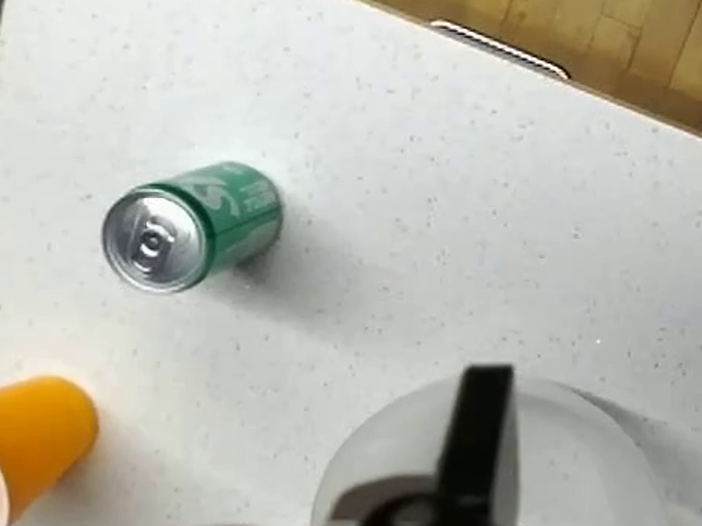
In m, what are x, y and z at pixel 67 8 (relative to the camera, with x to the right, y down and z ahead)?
(-0.157, -0.146, 0.695)

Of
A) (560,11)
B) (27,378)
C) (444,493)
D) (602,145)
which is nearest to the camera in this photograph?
(444,493)

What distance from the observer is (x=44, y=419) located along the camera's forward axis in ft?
2.279

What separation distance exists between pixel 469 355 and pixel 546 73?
17.3 cm

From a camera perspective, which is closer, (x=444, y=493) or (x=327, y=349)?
(x=444, y=493)

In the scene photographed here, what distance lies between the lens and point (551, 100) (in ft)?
2.036

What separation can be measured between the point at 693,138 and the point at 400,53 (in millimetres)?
173

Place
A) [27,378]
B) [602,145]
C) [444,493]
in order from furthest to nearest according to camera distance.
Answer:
1. [27,378]
2. [602,145]
3. [444,493]

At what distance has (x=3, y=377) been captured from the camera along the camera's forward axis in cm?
75.6

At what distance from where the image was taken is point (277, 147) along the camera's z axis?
674 millimetres

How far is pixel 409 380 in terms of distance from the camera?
2.227 feet

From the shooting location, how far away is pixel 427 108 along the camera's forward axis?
64.3cm

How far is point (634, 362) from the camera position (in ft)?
2.085

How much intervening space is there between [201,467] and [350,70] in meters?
0.267

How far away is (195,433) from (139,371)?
0.167 feet

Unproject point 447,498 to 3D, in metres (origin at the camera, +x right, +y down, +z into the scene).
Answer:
(0.010, 0.026, 0.121)

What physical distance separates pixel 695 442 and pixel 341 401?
8.54 inches

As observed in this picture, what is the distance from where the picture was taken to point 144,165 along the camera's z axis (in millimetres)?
702

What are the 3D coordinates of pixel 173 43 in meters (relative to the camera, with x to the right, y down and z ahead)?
(-0.097, -0.126, 0.680)

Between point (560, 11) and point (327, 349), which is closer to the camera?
point (327, 349)

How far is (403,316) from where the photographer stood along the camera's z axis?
672 mm

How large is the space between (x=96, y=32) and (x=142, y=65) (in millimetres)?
32

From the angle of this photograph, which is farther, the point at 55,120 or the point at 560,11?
the point at 560,11
